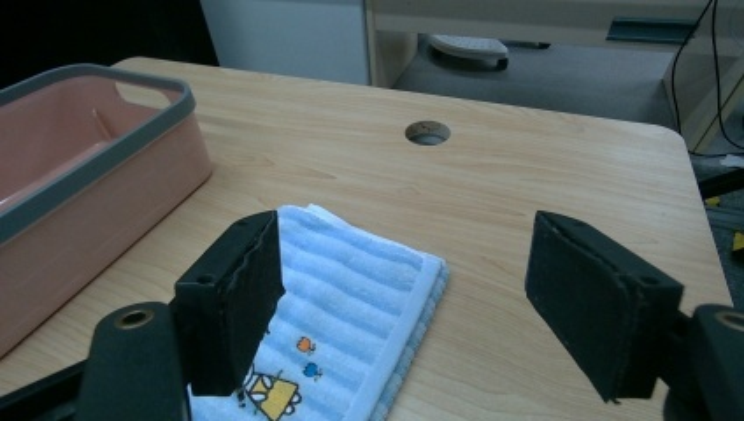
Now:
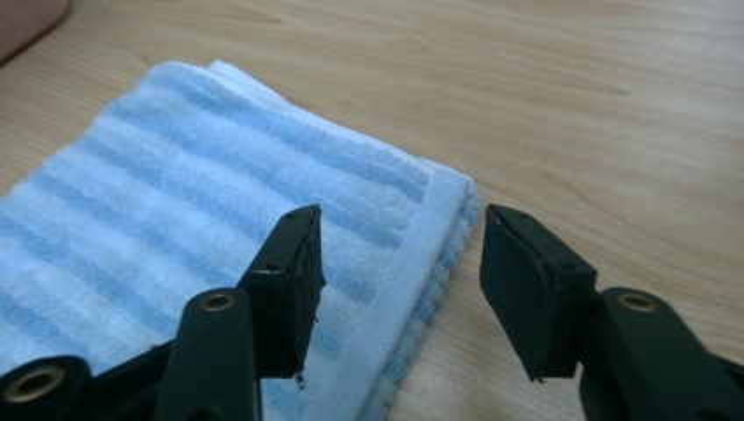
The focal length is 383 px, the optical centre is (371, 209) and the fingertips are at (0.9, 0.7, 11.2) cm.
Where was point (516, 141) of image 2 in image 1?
[467, 241]
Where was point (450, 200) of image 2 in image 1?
[434, 269]
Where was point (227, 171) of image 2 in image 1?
[325, 259]
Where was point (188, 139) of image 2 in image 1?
[303, 244]
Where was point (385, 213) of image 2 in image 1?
[403, 276]
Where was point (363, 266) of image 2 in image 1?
[395, 300]
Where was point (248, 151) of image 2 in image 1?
[334, 249]
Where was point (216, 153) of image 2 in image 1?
[318, 251]
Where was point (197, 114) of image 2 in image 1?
[306, 232]
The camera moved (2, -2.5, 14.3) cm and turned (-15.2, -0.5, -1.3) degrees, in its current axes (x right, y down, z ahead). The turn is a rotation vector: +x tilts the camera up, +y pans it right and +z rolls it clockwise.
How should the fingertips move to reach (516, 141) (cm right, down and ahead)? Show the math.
Same point in image 1: (467, 241)
Lens distortion: small
With the camera's turn undone = (467, 241) rotated by (15.2, 0.5, 1.3) degrees = (472, 141)
Shift in x = 472 - 516 = -44 px
Pixels from centre = 472 - 371 = 101 px
Depth = (focal length * move right - pixels from centre * move ahead) / shift = (383 * 2 - 101 * 14.3) / (-44) = (766 - 1444.3) / (-44) = -678.3 / (-44) = 15.4 cm
Right of the camera = (x - centre x) * depth / focal length = (516 - 371) * 15.4 / 383 = 5.8 cm
Down from the camera = (y - centre y) * depth / focal length = (141 - 209) * 15.4 / 383 = -2.7 cm
Offset = (right, down, depth) - fingertips = (5.8, -2.7, 15.4) - (0.9, 0.7, 11.2) = (4.9, -3.4, 4.2) cm
Between the fingers? no
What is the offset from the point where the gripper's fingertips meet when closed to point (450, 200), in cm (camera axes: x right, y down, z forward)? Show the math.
Same point in image 1: (434, 269)
Lens distortion: small
With the camera's turn undone = (434, 269) rotated by (15.2, 0.5, 1.3) degrees = (437, 168)
Shift in y = 168 - 200 = -32 px
Pixels from centre = 168 - 209 = -41 px
Depth = (focal length * move down - pixels from centre * move ahead) / shift = (383 * (-2.5) - (-41) * 14.3) / (-32) = (-957.5 - (-586.3)) / (-32) = -371.2 / (-32) = 11.6 cm
Right of the camera = (x - centre x) * depth / focal length = (450 - 371) * 11.6 / 383 = 2.4 cm
Down from the camera = (y - centre y) * depth / focal length = (200 - 209) * 11.6 / 383 = -0.3 cm
Offset = (right, down, depth) - fingertips = (2.4, -0.3, 11.6) - (0.9, 0.7, 11.2) = (1.5, -1.0, 0.4) cm
Between the fingers? maybe
